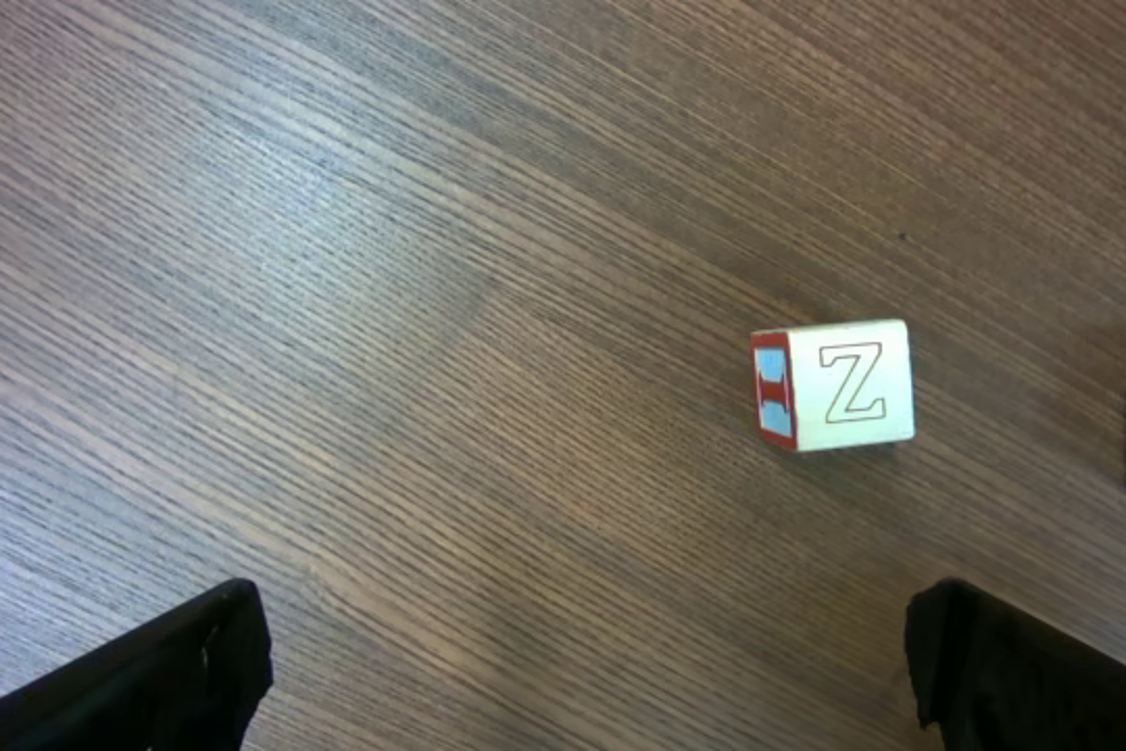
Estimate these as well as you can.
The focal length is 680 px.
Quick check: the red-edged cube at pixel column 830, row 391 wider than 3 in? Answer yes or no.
no

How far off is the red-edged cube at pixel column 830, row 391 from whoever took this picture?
approximately 163 mm

